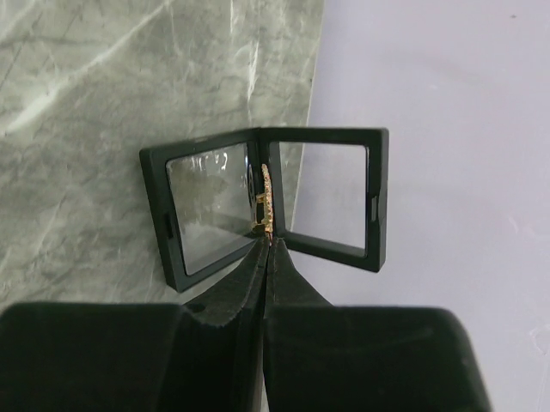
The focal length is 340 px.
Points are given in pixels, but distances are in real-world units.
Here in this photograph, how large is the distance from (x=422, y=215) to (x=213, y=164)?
0.15 meters

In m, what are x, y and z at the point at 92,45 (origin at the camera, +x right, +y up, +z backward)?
(-0.070, 0.059, -0.124)

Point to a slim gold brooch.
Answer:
[265,199]

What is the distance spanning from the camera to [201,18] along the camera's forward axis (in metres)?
0.16

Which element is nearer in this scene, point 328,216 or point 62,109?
point 62,109

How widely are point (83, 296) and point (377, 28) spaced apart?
0.26 meters

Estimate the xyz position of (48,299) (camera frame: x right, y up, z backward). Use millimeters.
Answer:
(-87, -36, -125)

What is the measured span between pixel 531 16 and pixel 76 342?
0.27m

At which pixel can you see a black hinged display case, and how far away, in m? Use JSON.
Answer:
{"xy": [322, 136], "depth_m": 0.163}

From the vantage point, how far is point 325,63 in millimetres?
256

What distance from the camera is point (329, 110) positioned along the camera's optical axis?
265mm

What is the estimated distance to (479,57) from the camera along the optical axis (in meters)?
0.21

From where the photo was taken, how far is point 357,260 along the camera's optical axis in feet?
0.56

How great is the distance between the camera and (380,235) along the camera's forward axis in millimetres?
156

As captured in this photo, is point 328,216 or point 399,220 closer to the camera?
point 399,220

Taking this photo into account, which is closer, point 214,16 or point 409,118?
point 214,16

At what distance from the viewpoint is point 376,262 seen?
0.16 m

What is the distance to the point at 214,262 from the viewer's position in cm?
17.7

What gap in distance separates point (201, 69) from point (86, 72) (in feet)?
0.18
